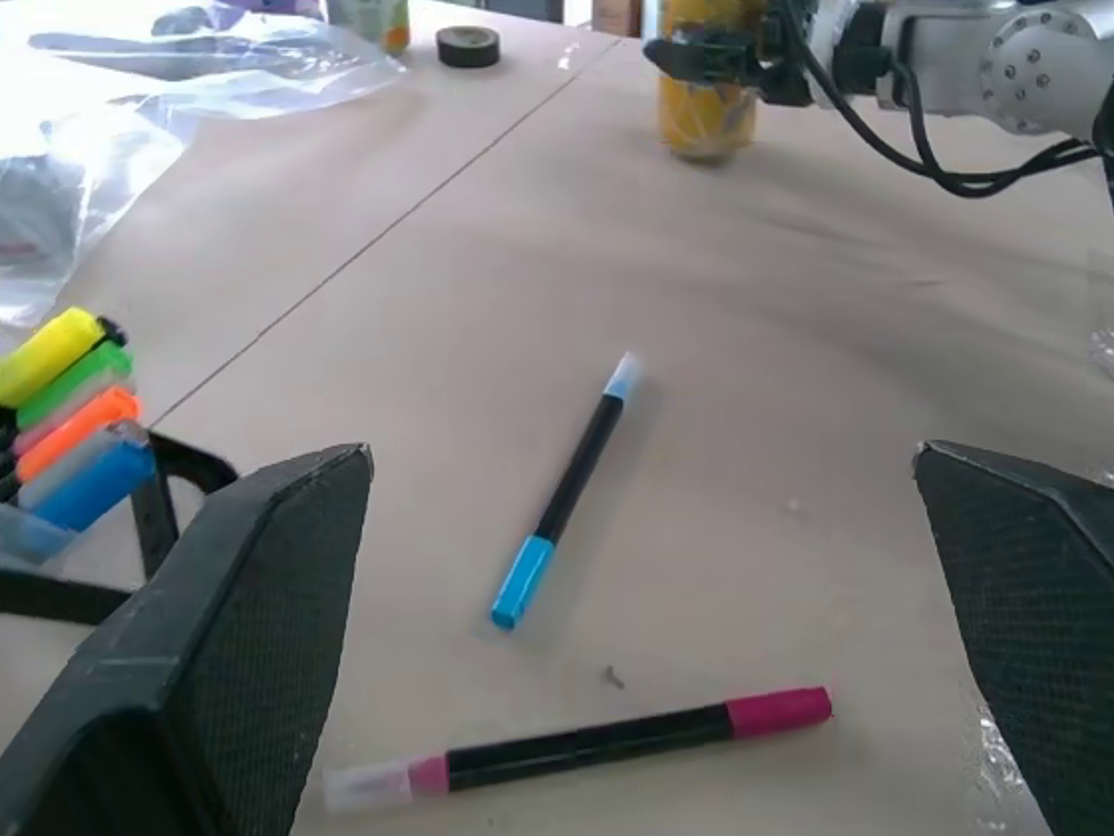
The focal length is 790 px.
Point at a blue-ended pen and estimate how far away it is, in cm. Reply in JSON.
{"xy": [530, 566], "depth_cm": 25.3}
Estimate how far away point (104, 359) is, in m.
0.203
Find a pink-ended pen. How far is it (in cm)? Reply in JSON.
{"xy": [402, 781], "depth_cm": 20.4}
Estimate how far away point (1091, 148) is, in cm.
33.9
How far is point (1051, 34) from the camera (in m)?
0.325
